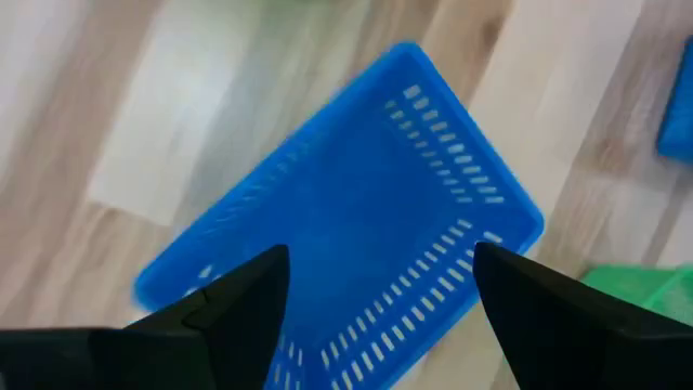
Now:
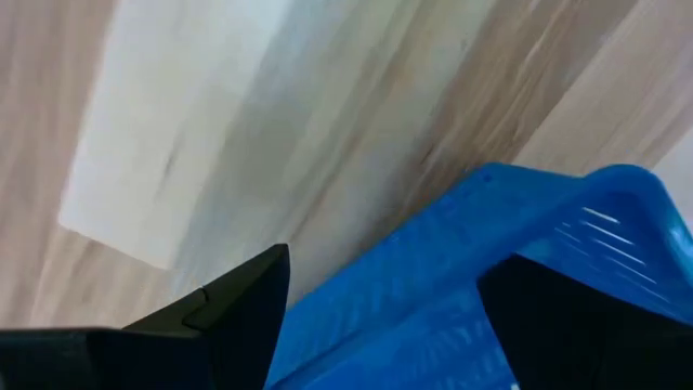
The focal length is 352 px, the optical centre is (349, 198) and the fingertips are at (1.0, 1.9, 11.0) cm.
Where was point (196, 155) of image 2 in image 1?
[193, 135]
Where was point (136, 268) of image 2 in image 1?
[144, 228]
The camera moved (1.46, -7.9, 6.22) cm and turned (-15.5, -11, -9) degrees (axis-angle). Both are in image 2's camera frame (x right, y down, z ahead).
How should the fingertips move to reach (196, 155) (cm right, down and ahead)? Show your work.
Match in image 1: (193, 135)
Lens distortion: small
Corrected for the turn = (193, 135) rotated by (15.5, 11, 9) degrees = (277, 17)
Shift in y = 17 - 155 = -138 px
Pixels from centre = 17 - 198 = -181 px
Depth = (focal length * move down - pixels from centre * move ahead) / shift = (352 * (-7.9) - (-181) * 6.22) / (-138) = (-2780.8 - (-1125.82)) / (-138) = -1654.98 / (-138) = 12.0 cm
Right of the camera = (x - centre x) * depth / focal length = (196 - 349) * 12.0 / 352 = -5.2 cm
Down from the camera = (y - centre y) * depth / focal length = (155 - 198) * 12.0 / 352 = -1.5 cm
From the fingertips = (right, down, depth) - fingertips = (-5.2, -1.5, 12.0) - (1.0, 1.9, 11.0) = (-6.2, -3.4, 1.0) cm
Between the fingers? no
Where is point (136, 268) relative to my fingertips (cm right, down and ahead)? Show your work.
Match in image 1: (144, 228)
Lens distortion: small
Corrected for the turn = (144, 228) rotated by (15.5, 11, 9) degrees = (228, 108)
Shift in y = 108 - 268 = -160 px
Pixels from centre = 108 - 198 = -90 px
Depth = (focal length * move down - pixels from centre * move ahead) / shift = (352 * (-7.9) - (-90) * 6.22) / (-160) = (-2780.8 - (-559.8)) / (-160) = -2221 / (-160) = 13.9 cm
Right of the camera = (x - centre x) * depth / focal length = (136 - 349) * 13.9 / 352 = -8.4 cm
Down from the camera = (y - centre y) * depth / focal length = (268 - 198) * 13.9 / 352 = 2.8 cm
From the fingertips = (right, down, depth) - fingertips = (-8.4, 2.8, 13.9) - (1.0, 1.9, 11.0) = (-9.4, 0.9, 2.9) cm
Between the fingers? no
